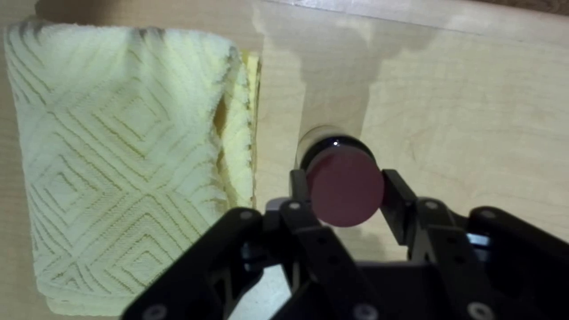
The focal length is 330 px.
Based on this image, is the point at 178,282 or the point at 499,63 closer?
the point at 178,282

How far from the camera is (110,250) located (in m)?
0.23

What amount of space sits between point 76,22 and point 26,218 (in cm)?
16.4

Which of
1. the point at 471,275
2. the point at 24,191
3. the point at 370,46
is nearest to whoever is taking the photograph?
the point at 471,275

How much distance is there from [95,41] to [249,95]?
9.4cm

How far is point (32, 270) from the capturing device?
0.28m

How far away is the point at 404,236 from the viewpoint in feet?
0.45

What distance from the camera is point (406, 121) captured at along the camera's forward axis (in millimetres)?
250

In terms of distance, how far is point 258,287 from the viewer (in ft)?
0.92

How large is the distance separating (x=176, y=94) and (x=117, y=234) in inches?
4.43

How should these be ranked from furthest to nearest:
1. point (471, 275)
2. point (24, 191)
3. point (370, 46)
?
1. point (24, 191)
2. point (370, 46)
3. point (471, 275)

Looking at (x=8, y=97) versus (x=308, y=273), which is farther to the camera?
(x=8, y=97)

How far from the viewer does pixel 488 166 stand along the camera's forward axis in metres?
0.26

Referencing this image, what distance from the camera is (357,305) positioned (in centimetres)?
7.1

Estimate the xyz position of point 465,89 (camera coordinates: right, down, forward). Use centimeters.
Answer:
(13.4, -5.3, 24.4)

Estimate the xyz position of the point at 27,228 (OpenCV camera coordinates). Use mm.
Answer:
(-215, 56, 271)

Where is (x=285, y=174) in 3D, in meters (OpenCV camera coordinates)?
(-0.001, 0.011, 0.260)

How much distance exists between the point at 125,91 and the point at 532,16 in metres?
0.28

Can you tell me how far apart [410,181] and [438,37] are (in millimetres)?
109

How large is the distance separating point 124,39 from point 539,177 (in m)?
0.31

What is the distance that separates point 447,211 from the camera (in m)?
0.12

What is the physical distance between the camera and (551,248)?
0.334 feet
